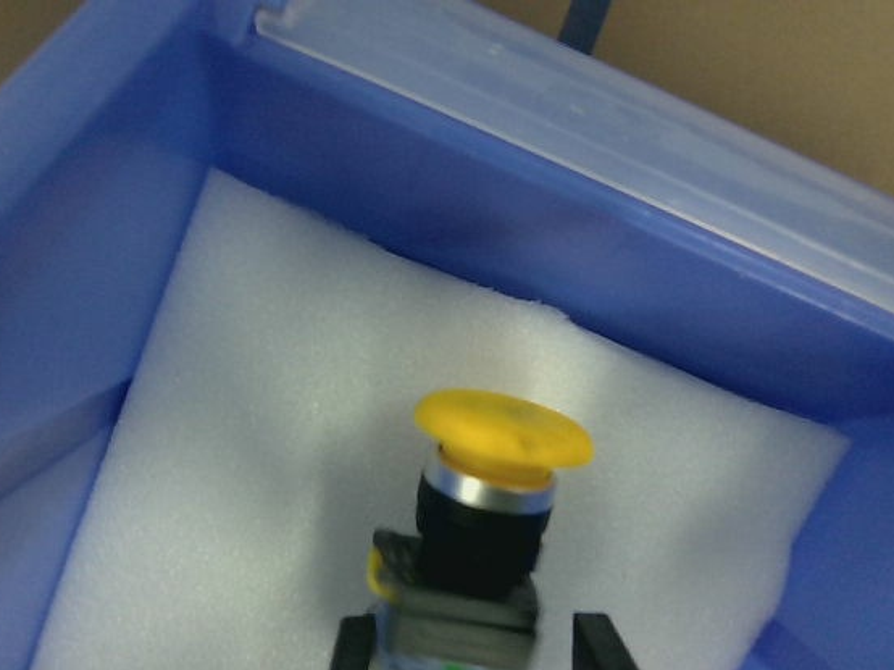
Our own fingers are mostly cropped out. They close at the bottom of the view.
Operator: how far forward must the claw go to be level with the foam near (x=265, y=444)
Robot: The foam near (x=265, y=444): 2.5 cm.
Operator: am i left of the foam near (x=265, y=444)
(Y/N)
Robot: N
